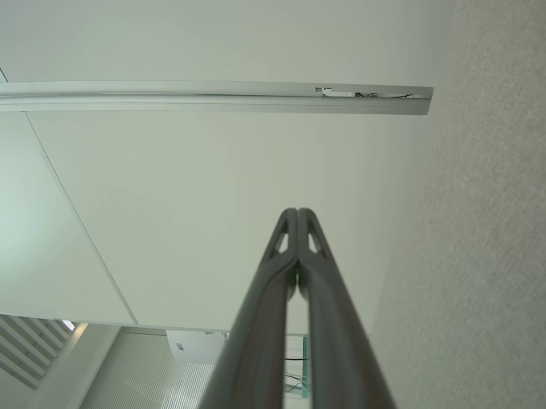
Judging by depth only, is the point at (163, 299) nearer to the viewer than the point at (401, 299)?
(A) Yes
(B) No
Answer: B
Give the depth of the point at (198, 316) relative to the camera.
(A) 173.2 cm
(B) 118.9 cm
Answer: B
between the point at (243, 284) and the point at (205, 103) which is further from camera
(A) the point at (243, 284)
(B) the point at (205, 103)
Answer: A
